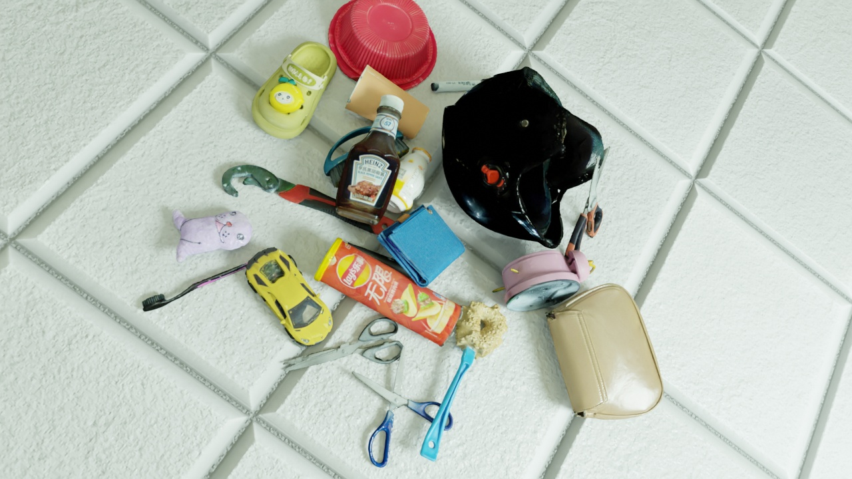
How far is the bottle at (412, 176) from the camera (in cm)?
96.4
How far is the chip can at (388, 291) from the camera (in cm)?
89.9
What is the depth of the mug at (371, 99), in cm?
99.1
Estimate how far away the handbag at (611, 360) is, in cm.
95.3
